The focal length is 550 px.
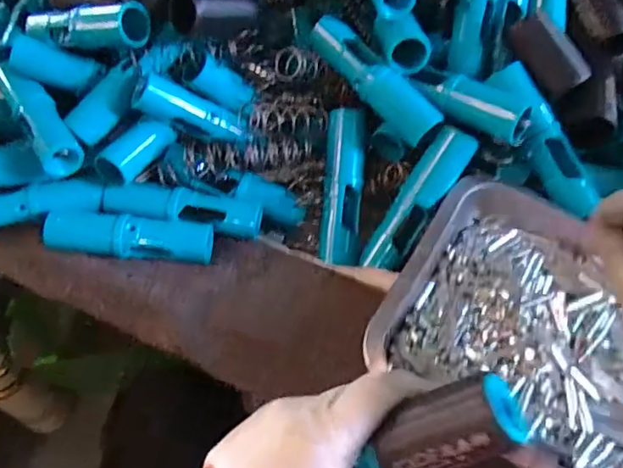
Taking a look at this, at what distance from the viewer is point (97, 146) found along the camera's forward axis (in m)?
0.401

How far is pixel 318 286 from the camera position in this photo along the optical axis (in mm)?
401

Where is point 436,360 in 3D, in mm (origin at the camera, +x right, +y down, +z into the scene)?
(79, 80, 359)

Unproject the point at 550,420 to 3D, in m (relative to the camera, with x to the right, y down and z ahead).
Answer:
(0.142, 0.111, 0.341)

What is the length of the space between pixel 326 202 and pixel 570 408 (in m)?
0.205

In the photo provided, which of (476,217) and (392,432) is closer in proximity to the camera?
(392,432)

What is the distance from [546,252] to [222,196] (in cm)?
23.8

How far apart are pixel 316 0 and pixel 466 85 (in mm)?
132

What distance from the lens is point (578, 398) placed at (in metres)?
0.346

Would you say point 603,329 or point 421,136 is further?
point 421,136

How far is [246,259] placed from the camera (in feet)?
1.336

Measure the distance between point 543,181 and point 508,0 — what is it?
14.0cm

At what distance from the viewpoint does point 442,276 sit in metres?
0.384

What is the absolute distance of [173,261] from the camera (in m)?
0.398

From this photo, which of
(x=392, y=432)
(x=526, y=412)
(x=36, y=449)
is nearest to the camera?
(x=392, y=432)

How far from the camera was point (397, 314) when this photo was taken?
35.0 centimetres

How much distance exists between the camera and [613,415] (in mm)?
339

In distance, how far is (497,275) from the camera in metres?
0.388

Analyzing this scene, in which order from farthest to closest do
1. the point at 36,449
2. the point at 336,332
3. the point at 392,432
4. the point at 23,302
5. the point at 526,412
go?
1. the point at 36,449
2. the point at 23,302
3. the point at 336,332
4. the point at 526,412
5. the point at 392,432

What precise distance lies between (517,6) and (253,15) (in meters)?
0.200

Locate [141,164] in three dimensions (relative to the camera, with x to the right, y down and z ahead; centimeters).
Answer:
(-12.6, -5.2, 39.9)

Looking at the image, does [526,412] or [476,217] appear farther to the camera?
[476,217]

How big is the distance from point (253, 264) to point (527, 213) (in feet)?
0.664
